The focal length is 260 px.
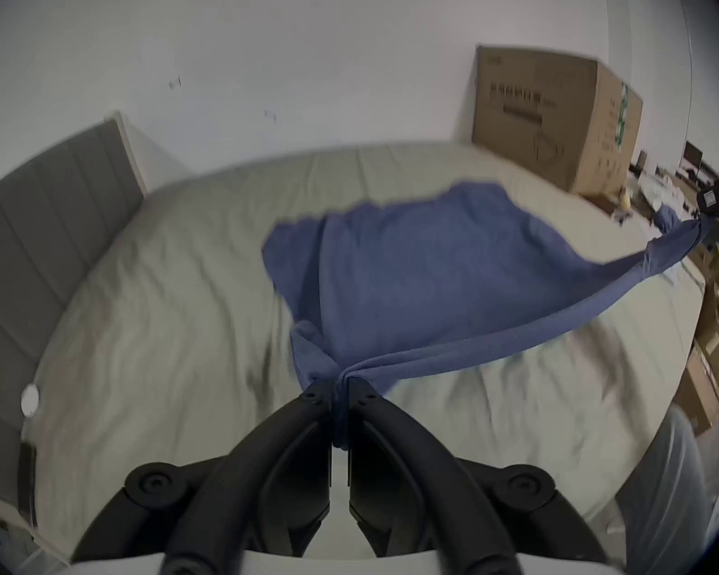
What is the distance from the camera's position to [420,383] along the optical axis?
0.264 m

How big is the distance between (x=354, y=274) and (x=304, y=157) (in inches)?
25.95

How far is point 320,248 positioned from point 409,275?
0.148 m

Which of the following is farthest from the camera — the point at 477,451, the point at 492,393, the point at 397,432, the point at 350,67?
the point at 350,67

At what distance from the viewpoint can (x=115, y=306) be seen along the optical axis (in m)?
0.333

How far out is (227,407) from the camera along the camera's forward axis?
9.37 inches

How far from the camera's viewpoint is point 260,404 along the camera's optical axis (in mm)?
245

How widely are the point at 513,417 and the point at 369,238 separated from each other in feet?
1.093

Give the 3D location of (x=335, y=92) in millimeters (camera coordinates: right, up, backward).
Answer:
(-79, 724, -772)

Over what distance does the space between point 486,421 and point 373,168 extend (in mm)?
691

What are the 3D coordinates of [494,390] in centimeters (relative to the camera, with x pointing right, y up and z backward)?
(15.2, -11.6, -25.1)

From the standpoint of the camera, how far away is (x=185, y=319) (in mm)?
321

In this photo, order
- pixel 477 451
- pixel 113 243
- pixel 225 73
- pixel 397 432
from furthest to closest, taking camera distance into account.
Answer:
pixel 225 73, pixel 113 243, pixel 477 451, pixel 397 432

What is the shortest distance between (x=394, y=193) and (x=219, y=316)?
45.8 cm

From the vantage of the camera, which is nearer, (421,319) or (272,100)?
(421,319)

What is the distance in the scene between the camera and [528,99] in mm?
649

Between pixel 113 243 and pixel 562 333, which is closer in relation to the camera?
pixel 562 333

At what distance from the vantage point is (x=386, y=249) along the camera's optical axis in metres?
0.396

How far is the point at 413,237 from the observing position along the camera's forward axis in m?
0.412

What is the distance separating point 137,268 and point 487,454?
66.1cm

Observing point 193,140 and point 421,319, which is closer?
point 421,319

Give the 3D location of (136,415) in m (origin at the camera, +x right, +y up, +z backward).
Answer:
(-0.268, -0.165, -0.211)

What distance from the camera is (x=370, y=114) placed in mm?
872
